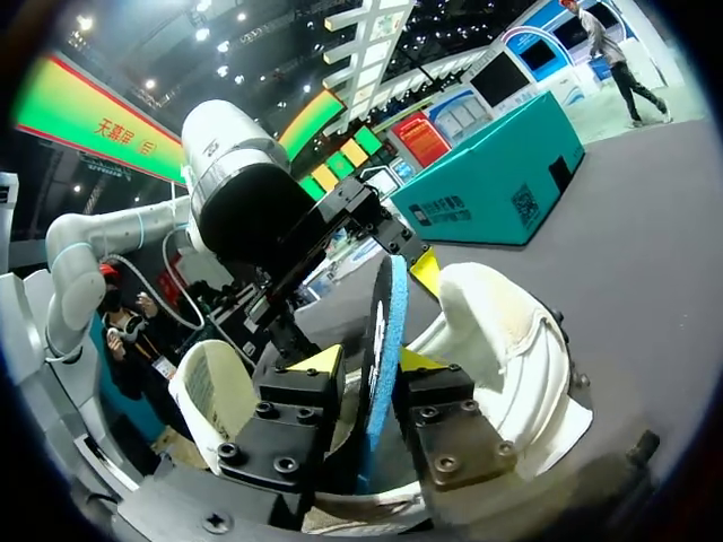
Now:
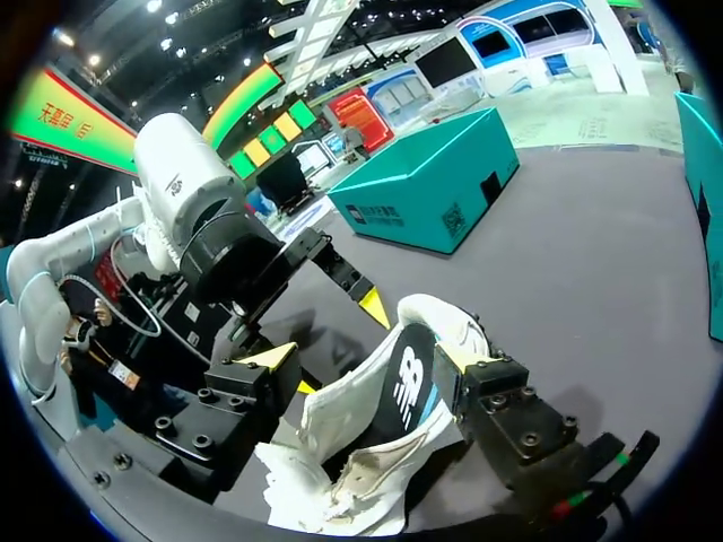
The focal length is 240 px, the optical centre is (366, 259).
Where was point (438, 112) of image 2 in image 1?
hidden
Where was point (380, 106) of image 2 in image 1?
[443, 129]
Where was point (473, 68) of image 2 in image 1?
[527, 82]
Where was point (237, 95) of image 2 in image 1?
[301, 120]
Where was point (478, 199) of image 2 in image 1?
[549, 184]
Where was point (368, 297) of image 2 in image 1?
[422, 262]
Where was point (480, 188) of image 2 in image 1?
[549, 171]
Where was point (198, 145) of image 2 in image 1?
[240, 118]
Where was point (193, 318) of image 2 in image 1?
[252, 330]
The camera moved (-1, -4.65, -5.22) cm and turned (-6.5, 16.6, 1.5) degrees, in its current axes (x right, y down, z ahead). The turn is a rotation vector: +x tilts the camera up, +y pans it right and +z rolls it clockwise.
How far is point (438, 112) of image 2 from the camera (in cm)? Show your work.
In image 1: hidden, so can't triangulate
Depth ≈ 553.7 cm
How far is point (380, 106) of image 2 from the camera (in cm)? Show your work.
In image 1: (443, 129)
Lens distortion: too large to triangulate
Depth ≈ 648.0 cm
